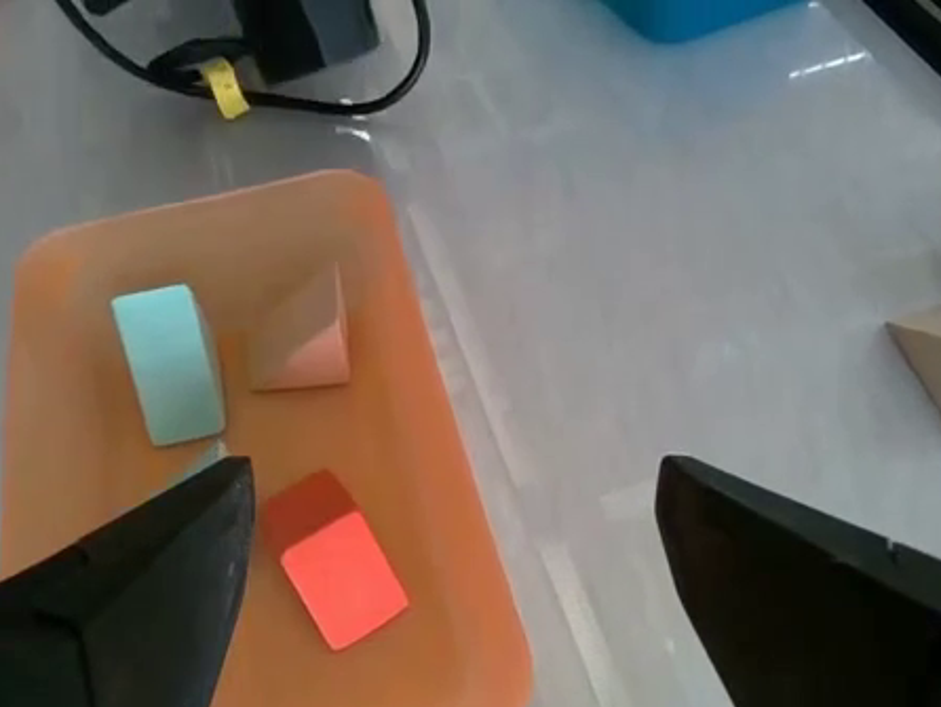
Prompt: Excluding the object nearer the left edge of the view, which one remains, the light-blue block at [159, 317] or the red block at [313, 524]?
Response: the red block

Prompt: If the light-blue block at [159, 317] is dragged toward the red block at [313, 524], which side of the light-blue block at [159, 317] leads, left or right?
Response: right

